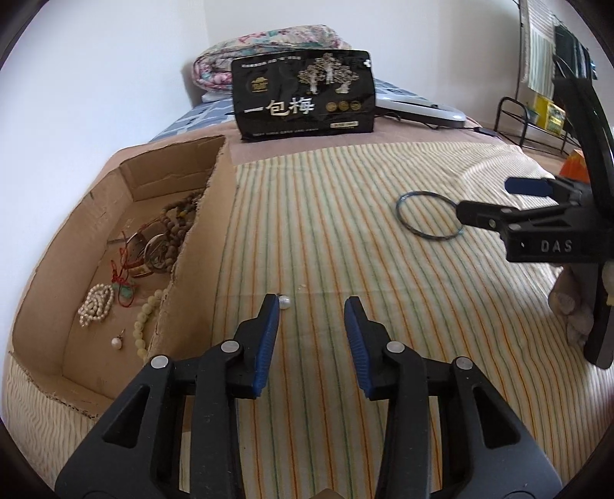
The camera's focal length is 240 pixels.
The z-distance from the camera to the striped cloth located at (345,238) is 186 mm.
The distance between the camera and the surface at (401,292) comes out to 148 mm.
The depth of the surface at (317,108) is 339 mm.
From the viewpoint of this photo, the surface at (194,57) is 851 mm away.
